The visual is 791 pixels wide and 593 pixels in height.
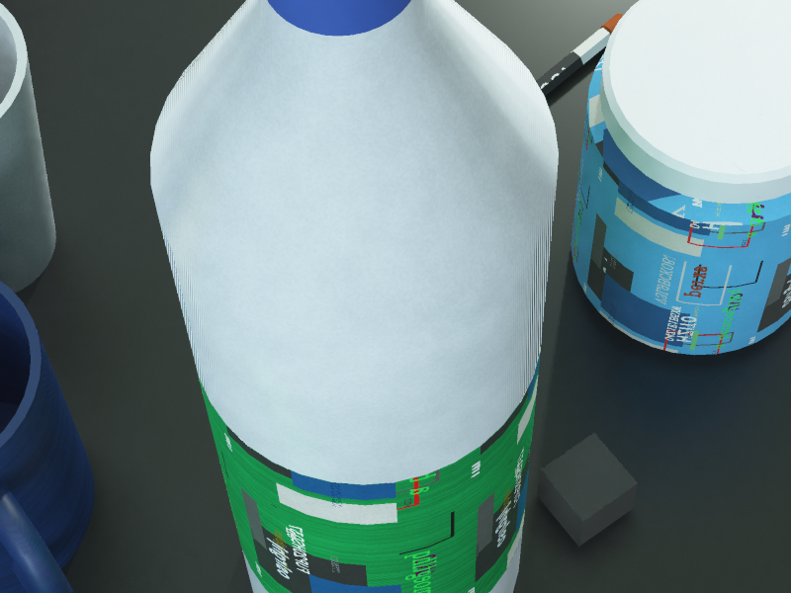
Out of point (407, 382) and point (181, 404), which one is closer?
point (407, 382)

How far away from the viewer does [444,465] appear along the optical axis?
0.46 m

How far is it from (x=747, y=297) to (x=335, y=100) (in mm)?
278

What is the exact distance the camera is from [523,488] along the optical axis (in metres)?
0.54

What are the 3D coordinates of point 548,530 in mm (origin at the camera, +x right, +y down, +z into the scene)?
(49, 76, 617)

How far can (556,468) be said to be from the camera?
0.60m

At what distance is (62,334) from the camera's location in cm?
65.5

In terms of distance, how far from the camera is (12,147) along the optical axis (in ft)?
1.94

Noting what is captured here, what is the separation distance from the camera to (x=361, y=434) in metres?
0.43

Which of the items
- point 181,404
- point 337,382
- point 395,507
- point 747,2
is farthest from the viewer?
point 181,404

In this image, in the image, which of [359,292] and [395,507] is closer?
[359,292]

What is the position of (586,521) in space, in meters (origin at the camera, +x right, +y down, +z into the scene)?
(0.060, 0.070, 0.597)

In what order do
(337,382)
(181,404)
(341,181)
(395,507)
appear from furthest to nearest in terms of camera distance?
(181,404) → (395,507) → (337,382) → (341,181)

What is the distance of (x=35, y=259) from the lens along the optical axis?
25.78 inches

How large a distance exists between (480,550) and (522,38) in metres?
0.25

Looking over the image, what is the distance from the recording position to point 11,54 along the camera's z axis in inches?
23.70

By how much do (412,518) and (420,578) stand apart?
44 millimetres

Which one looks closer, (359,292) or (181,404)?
(359,292)

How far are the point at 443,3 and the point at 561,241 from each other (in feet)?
0.99

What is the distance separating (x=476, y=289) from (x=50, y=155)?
33.3 cm

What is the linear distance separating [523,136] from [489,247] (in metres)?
0.03

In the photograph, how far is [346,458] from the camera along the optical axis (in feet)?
1.46

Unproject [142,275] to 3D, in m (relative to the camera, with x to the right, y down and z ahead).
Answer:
(-0.088, -0.007, 0.666)
